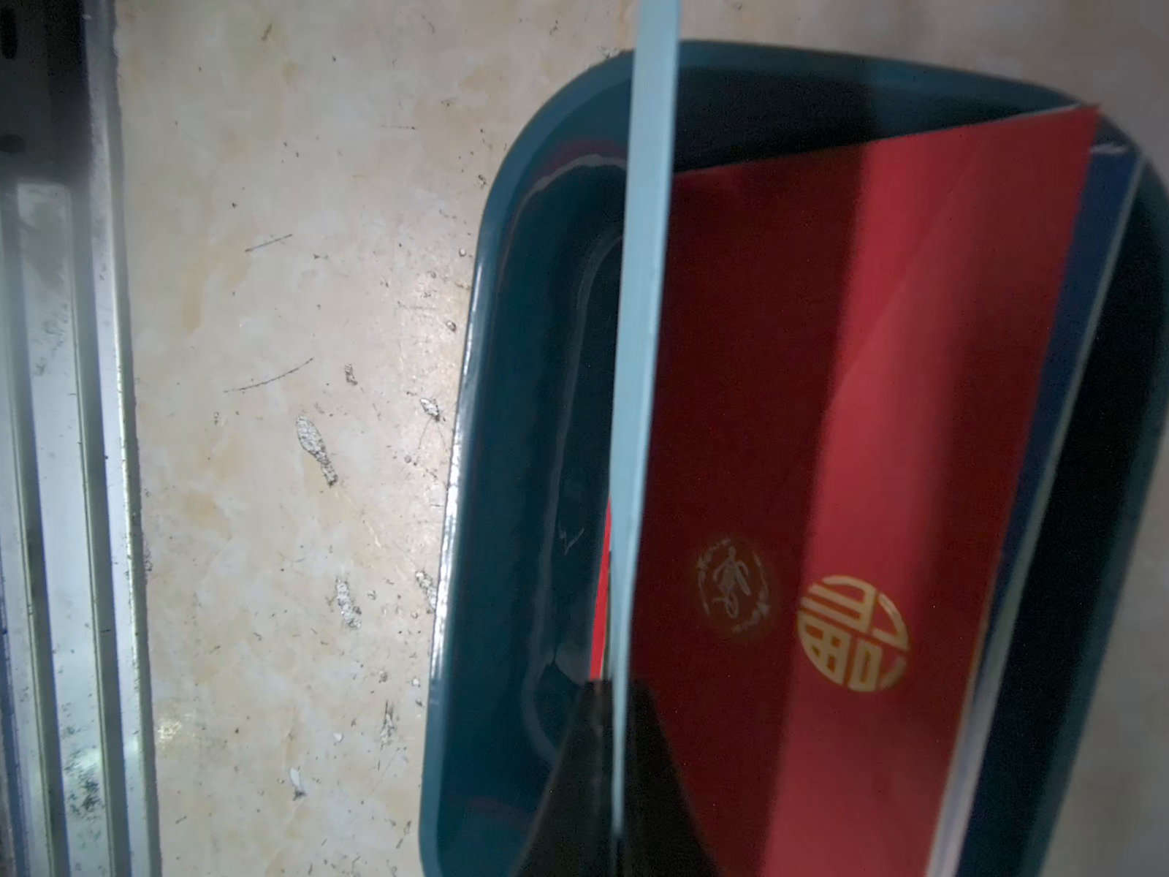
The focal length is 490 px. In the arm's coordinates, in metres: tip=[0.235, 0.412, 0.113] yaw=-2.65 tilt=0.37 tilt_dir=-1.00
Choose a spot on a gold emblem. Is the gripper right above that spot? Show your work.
Gold emblem: pixel (849, 634)
Spot straight below the gripper: (607, 539)
Offset right in the image ~ 0.057 m
Offset up in the image ~ 0.005 m (measured parallel to the ground, though from here the point appears below the landing spot)
Image right, in the arm's axes = (cos(yaw), sin(yaw)) = (cos(-2.65), sin(-2.65)) = (-0.882, -0.472)
Image up, in the arm's axes = (-sin(yaw), cos(yaw)) = (0.472, -0.882)
Move = offset right * image right + offset up * image up = 0.057 * (-0.882, -0.472) + 0.005 * (0.472, -0.882) = (-0.048, -0.031) m
New position = tip + move = (0.235, 0.412) + (-0.048, -0.031) = (0.187, 0.381) m
Length of the move = sqrt((-0.048)**2 + (-0.031)**2) = 0.057 m
Lined up (within 0.02 m)? 0.057 >= 0.02, so no
